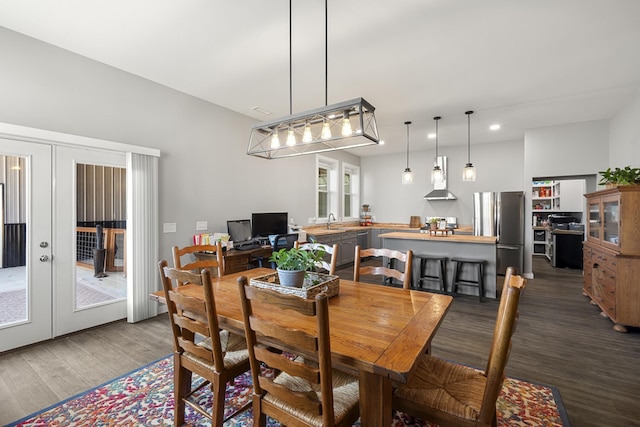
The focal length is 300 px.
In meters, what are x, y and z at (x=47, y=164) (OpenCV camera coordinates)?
(-2.72, -0.49, 2.97)

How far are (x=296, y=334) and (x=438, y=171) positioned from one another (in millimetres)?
4272

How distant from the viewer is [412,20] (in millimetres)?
2533

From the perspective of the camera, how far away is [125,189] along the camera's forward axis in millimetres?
3592

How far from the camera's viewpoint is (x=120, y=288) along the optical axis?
142 inches

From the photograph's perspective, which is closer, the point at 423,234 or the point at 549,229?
the point at 423,234

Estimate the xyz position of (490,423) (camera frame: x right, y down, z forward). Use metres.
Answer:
(0.71, 0.87, 1.23)

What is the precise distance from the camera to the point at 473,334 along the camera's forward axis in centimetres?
324

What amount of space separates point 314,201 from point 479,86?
3.91 m

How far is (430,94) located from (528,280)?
4.15 m

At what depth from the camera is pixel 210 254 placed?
13.5 feet

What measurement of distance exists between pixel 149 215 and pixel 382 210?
625 cm

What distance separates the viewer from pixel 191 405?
177 cm

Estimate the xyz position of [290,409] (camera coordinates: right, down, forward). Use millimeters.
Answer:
(-133, 882, 1338)

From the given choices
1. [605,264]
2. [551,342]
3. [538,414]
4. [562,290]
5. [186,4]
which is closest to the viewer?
[538,414]

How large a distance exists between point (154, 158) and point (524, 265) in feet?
21.9

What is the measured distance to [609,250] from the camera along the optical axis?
353 cm

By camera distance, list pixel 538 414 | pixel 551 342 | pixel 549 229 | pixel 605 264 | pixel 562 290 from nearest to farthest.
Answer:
pixel 538 414 → pixel 551 342 → pixel 605 264 → pixel 562 290 → pixel 549 229

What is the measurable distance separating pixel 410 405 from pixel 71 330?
3550 mm

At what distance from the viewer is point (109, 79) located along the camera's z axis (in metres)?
3.33

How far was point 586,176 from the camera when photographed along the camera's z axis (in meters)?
5.34

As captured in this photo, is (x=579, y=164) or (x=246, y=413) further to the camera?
(x=579, y=164)

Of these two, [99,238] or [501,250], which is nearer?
[99,238]
